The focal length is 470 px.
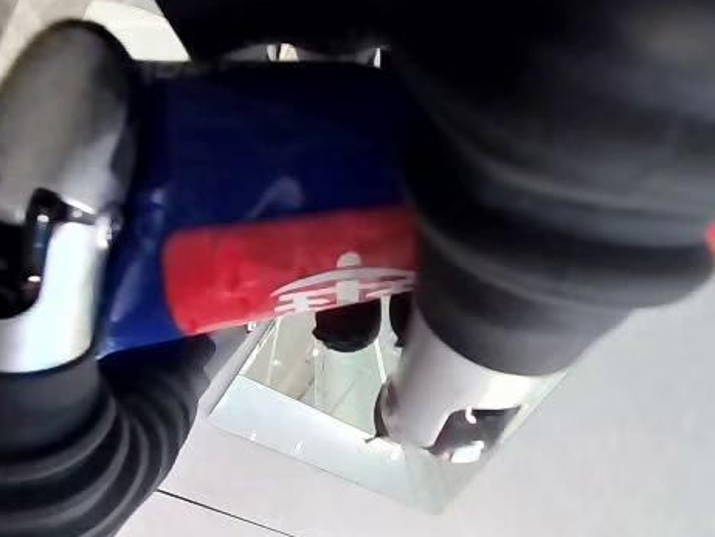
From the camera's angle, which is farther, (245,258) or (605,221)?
(245,258)

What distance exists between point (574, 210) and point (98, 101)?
6.6cm

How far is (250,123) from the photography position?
77mm

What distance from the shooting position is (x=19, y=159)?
0.065 m

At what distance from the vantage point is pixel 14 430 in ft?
0.258

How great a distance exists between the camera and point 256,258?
0.081m

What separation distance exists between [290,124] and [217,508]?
3.575ft

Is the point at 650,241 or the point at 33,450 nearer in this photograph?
the point at 650,241

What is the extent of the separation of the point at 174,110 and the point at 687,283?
8.1 cm

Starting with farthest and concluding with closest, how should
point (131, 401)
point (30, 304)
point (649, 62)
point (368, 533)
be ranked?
point (368, 533) > point (131, 401) > point (30, 304) > point (649, 62)

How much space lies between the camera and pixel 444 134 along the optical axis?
0.204 ft

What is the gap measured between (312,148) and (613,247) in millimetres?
49

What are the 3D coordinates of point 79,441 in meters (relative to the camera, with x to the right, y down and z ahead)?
(-0.046, 0.029, 0.084)

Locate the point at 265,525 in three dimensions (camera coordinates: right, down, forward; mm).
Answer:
(-190, 546, 1038)

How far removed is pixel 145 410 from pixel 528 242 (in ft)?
0.269

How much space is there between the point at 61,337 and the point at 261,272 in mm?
30

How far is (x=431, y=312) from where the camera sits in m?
0.081

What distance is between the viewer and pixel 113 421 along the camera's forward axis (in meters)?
0.090

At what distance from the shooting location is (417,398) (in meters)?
0.095

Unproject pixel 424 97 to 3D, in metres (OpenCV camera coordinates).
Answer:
(0.009, -0.023, 0.063)

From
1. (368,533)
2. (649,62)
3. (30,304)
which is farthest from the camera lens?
(368,533)

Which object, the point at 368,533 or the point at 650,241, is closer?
the point at 650,241

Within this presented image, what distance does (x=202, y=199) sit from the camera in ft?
0.251
